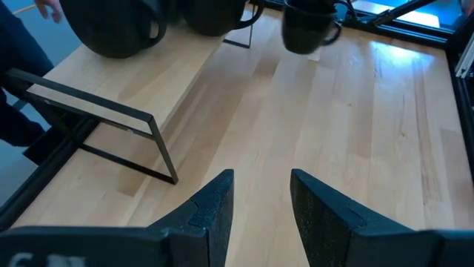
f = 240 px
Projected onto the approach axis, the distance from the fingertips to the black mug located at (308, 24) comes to 381 mm.
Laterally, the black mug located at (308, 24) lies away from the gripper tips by 115 mm to the right.
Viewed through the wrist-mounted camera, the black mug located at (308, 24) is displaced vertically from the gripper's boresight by 97 mm up.
